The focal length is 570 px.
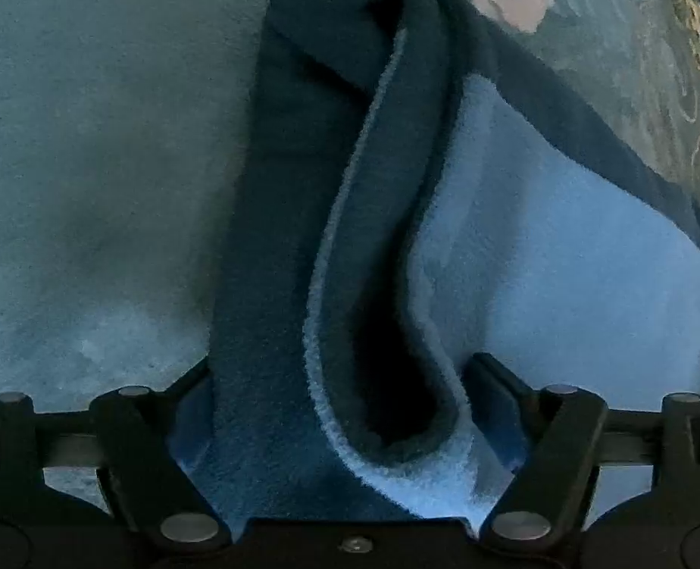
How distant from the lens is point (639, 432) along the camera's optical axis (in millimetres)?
88

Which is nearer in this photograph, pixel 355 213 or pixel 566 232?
pixel 355 213

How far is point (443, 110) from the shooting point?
14.3 centimetres

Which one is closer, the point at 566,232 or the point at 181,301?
the point at 181,301

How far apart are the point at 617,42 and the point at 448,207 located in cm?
28.6

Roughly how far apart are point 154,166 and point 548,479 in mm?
124

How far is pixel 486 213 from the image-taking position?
155 millimetres

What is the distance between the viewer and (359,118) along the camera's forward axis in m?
0.15

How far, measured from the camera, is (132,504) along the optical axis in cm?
6.6

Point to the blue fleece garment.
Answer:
(563, 264)

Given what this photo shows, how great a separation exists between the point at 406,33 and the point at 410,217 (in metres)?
0.05

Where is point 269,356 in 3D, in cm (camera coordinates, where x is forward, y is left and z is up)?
(13.3, 1.9, -1.7)

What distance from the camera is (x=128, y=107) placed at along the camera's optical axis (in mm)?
141

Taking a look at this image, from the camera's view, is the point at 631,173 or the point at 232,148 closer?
the point at 232,148

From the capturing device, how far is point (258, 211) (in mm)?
147

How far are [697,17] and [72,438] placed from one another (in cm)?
65.8

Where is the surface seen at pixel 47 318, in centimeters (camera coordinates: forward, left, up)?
(12.7, 7.5, -1.0)

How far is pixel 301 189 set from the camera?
0.486 feet
